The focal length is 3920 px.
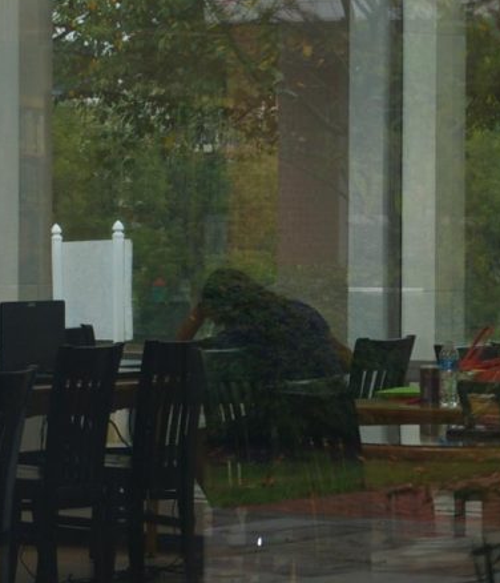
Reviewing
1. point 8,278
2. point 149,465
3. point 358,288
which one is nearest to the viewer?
point 149,465

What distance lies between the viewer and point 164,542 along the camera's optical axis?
10.3 meters

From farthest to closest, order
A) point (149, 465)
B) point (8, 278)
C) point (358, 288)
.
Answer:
point (358, 288), point (8, 278), point (149, 465)

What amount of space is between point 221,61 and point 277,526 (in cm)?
367

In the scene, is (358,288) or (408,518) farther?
(358,288)

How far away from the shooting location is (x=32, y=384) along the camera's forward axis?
27.3 ft

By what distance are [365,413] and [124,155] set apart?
5.21 m

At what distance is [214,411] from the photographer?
992cm

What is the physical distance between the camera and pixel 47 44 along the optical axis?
13681mm

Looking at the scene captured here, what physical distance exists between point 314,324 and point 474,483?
0.58 meters

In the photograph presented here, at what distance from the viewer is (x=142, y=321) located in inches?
519

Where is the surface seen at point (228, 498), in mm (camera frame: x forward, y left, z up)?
(10814, 61, -571)

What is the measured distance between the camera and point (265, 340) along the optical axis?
1031 centimetres

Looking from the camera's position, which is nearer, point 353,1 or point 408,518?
point 408,518

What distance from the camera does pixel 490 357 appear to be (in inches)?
429

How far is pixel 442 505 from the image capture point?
11101 millimetres

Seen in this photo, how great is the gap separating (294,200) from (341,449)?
6.22m

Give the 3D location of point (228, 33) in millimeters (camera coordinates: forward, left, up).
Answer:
(14547, 81, 956)

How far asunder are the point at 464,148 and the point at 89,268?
207cm

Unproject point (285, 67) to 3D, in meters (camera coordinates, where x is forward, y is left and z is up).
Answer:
(14.62, -0.13, 0.84)

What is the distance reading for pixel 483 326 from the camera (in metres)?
14.2

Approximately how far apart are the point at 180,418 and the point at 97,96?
4.17m

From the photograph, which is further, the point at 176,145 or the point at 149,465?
the point at 176,145
